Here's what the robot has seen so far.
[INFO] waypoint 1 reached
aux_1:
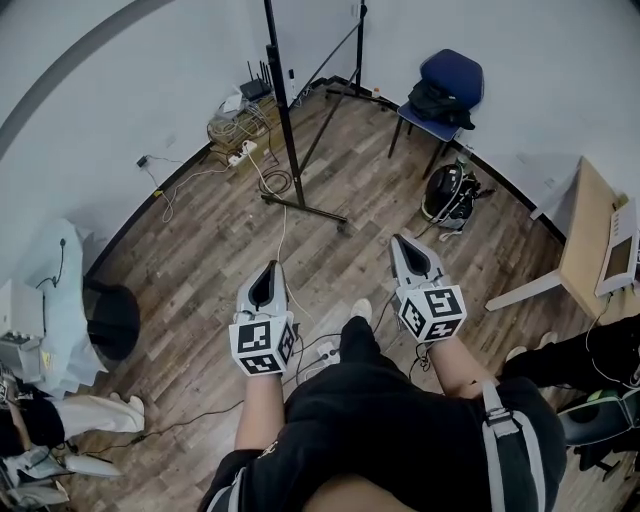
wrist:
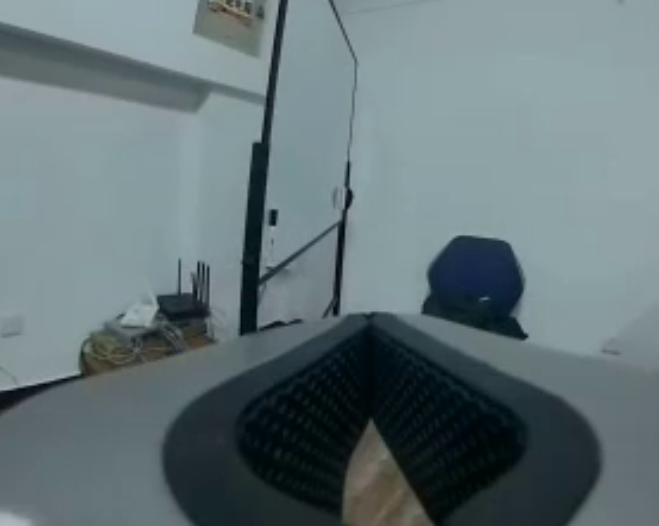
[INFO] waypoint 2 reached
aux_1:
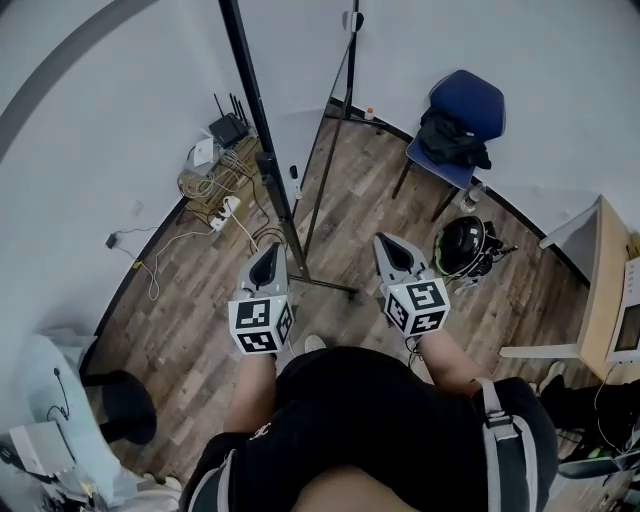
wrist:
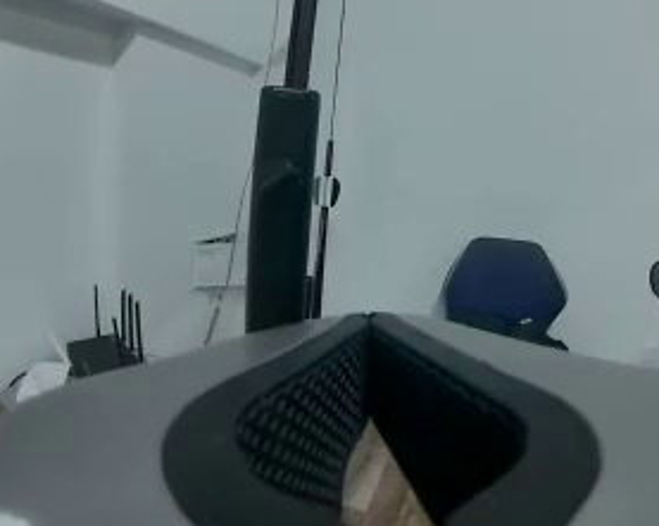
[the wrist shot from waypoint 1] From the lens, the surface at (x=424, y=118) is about 1.82 m away.
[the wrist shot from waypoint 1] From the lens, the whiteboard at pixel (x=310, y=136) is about 1.10 m away.
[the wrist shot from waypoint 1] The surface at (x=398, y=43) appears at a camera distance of 1.81 m.
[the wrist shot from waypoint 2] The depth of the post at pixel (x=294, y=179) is 0.21 m.
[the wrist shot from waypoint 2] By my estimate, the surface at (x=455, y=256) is 1.50 m from the camera.
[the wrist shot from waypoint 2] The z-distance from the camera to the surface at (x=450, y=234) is 1.48 m.
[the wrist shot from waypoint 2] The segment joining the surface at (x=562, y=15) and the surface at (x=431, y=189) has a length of 0.95 m.
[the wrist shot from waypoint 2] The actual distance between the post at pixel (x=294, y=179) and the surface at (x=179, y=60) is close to 1.30 m.
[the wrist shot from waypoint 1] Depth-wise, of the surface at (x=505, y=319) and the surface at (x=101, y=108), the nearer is the surface at (x=101, y=108).
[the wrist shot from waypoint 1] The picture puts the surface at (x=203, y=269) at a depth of 1.79 m.
